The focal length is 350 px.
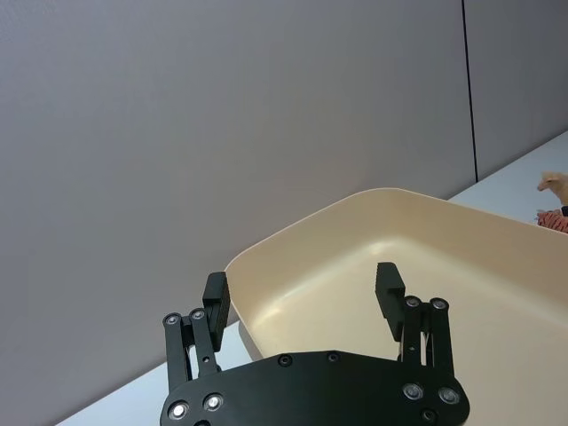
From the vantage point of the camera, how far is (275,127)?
379 millimetres

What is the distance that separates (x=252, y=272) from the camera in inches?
15.46

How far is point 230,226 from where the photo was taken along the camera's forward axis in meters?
0.385

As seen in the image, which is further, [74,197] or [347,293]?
[347,293]

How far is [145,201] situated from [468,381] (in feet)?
1.039

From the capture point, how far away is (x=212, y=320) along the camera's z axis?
0.516 feet

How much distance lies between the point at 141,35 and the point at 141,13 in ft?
0.055

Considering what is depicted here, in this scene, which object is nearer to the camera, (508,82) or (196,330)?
(196,330)

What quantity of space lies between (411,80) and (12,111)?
42.2cm

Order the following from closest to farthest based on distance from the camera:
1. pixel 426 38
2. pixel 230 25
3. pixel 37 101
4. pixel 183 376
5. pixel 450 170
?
1. pixel 183 376
2. pixel 37 101
3. pixel 230 25
4. pixel 426 38
5. pixel 450 170

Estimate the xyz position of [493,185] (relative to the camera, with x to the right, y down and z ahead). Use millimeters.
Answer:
(319, -35, 532)

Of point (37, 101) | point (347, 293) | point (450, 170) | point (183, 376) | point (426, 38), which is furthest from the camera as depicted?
point (450, 170)

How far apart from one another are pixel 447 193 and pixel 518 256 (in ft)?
0.768

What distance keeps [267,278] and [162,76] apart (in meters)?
0.237

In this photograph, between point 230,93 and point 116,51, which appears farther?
point 230,93

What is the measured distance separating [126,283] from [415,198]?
1.064ft

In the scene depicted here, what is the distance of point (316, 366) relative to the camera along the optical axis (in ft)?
0.393

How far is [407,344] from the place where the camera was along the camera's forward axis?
0.140 m

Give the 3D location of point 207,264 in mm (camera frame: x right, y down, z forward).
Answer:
(-86, 62, 383)

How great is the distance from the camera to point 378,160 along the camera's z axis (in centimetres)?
45.5

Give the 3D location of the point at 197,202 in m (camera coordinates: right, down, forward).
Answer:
(-0.091, -0.005, 0.361)

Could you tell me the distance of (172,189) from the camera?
34.6 cm

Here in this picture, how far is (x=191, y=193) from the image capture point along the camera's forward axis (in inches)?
13.98
